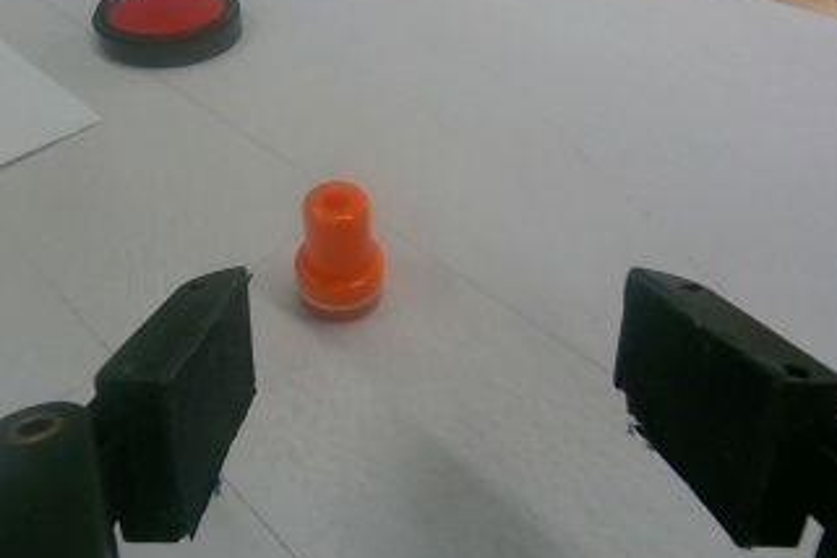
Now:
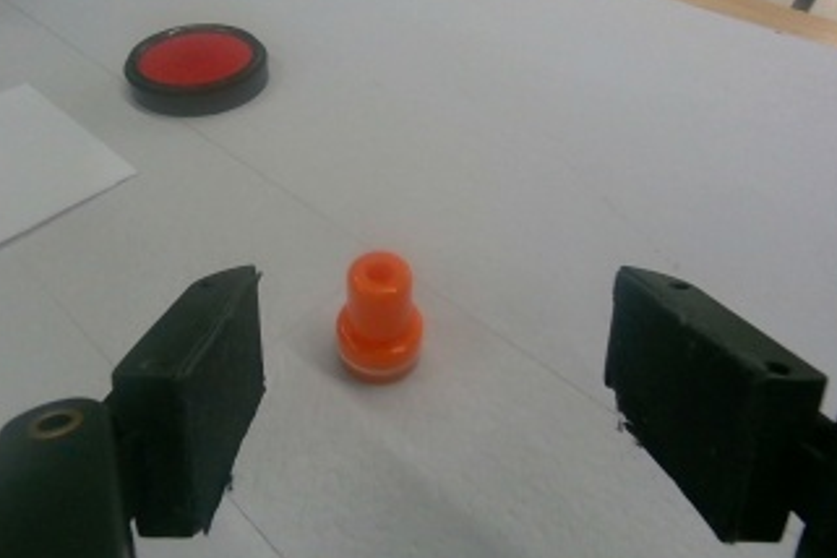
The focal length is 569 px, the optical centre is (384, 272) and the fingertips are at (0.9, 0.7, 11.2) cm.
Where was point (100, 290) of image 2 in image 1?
[59, 231]
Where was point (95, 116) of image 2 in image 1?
[61, 65]
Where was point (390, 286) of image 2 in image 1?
[346, 213]
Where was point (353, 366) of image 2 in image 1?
[311, 302]
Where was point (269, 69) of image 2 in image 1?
[243, 23]
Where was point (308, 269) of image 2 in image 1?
[273, 213]
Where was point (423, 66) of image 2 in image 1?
[401, 23]
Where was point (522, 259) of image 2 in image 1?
[492, 206]
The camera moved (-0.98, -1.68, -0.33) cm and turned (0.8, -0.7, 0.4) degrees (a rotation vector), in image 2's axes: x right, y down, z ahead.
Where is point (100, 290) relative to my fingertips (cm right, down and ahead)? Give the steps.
Same point in image 1: (59, 231)
Lens distortion: small
Without the rotation = (59, 231) rotated by (-0.8, 0.7, -0.4) degrees = (68, 241)
Disparity in y = 241 - 290 = -49 px
Pixels from centre = 241 - 272 = -31 px
Depth = (focal length * move down - pixels from centre * move ahead) / disparity = (569 * (-1.68) - (-31) * (-0.33)) / (-49) = (-955.92 - 10.23) / (-49) = -966.15 / (-49) = 19.7 cm
Right of the camera = (x - centre x) * depth / focal length = (100 - 384) * 19.7 / 569 = -9.8 cm
Down from the camera = (y - centre y) * depth / focal length = (290 - 272) * 19.7 / 569 = 0.6 cm
From the fingertips = (right, down, depth) - fingertips = (-9.8, 0.6, 19.7) - (0.9, 0.7, 11.2) = (-10.7, -0.1, 8.5) cm
Between the fingers? no
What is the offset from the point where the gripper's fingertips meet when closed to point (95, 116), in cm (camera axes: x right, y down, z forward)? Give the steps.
Same point in image 1: (61, 65)
Lens distortion: small
Without the rotation = (61, 65) rotated by (-0.8, 0.7, -0.4) degrees = (70, 78)
Disparity in y = 78 - 116 = -38 px
Pixels from centre = 78 - 272 = -194 px
Depth = (focal length * move down - pixels from centre * move ahead) / disparity = (569 * (-1.68) - (-194) * (-0.33)) / (-38) = (-955.92 - 64.02) / (-38) = -1019.94 / (-38) = 26.8 cm
Right of the camera ~ -13.8 cm
Down from the camera ~ -7.5 cm
From the fingertips = (right, down, depth) - fingertips = (-13.8, -7.5, 26.8) - (0.9, 0.7, 11.2) = (-14.7, -8.2, 15.6) cm
Between the fingers? no
